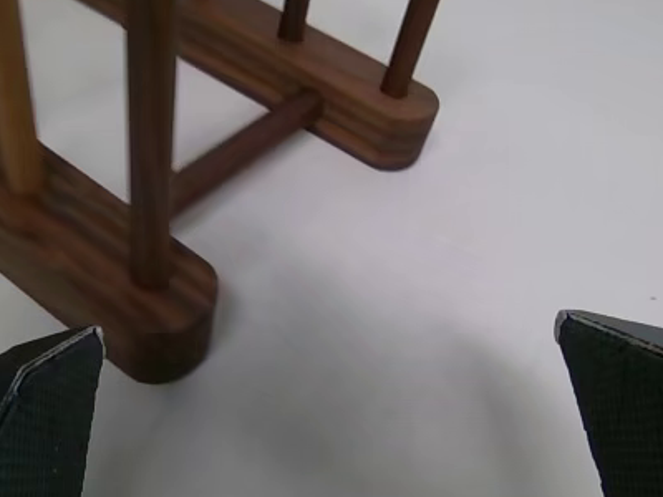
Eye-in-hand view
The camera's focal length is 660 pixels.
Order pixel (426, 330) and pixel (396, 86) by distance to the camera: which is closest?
pixel (426, 330)
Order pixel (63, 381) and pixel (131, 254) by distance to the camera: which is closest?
pixel (63, 381)
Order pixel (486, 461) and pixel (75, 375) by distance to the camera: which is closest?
pixel (75, 375)
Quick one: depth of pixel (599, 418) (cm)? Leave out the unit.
9.4
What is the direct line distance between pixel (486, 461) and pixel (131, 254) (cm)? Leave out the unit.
8.3
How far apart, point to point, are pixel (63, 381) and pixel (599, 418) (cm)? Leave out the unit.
7.4
